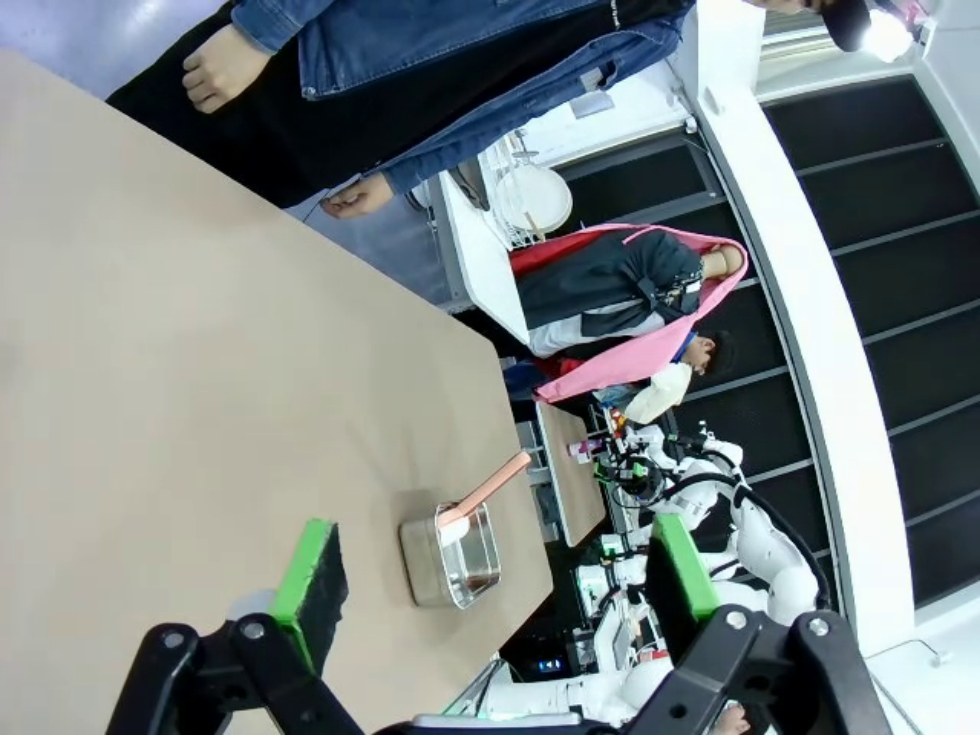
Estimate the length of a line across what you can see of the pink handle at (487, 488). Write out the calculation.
Real size ~ 13.6 cm
Edge pixels: (439, 526), (529, 455)
Size in the image = sqrt((529 - 439)**2 + (526 - 455)**2) = 115 px
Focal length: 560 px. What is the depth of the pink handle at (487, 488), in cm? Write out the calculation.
Depth = focal length * real size / size in the image = 560 * 13.6 / 115 = 66.2 cm
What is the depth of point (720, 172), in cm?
468.8
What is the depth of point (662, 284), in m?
1.988
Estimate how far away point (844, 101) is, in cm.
425.6
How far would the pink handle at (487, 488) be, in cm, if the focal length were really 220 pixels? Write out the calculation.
Depth = focal length * real size / size in the image = 220 * 13.6 / 115 = 26.0 cm
